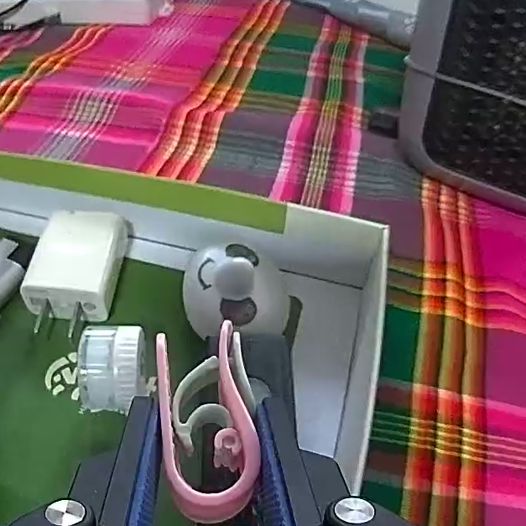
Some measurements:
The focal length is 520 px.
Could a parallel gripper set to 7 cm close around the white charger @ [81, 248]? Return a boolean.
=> true
